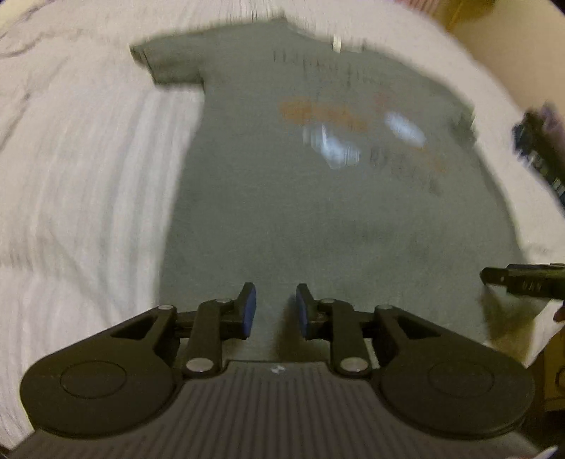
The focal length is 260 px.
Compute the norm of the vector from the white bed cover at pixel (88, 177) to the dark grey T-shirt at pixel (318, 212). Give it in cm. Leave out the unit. 19.7
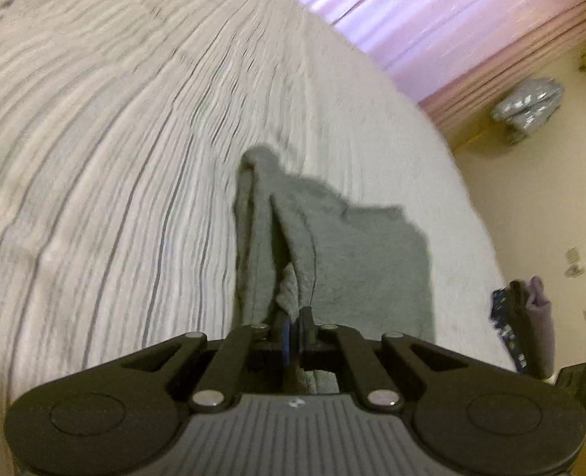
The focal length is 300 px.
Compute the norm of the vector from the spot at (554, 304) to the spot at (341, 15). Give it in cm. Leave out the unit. 205.2
